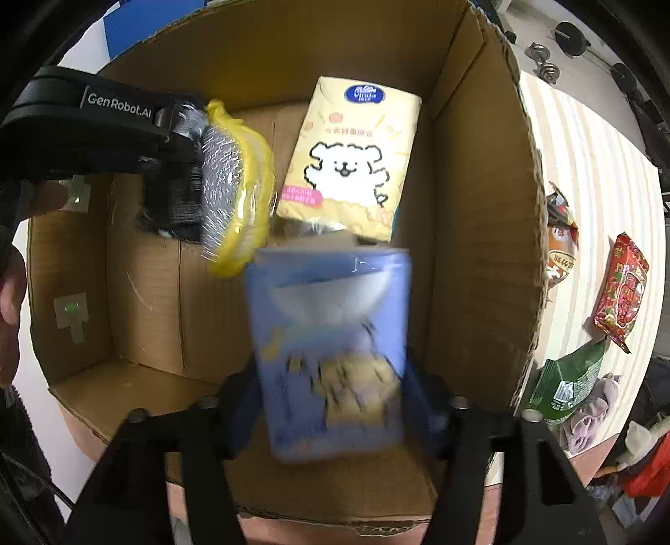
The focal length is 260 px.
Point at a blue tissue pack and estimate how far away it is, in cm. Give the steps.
Position in the image: (329, 315)
Edge pixels: (255, 356), (404, 351)
Size in pixels = sqrt((404 - 255)^2 + (356 - 351)^2) = 149 px
Real size ≈ 5.6 cm
Distance = focal length * real size / size in pixels = 260 * 5.6 / 149 = 9.8 cm
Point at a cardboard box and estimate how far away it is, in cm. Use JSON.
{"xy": [166, 330], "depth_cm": 19.0}
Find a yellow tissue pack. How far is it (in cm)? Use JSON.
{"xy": [347, 169], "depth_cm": 11.7}
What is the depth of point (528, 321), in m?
0.07
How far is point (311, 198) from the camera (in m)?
0.12
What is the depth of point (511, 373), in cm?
7.1
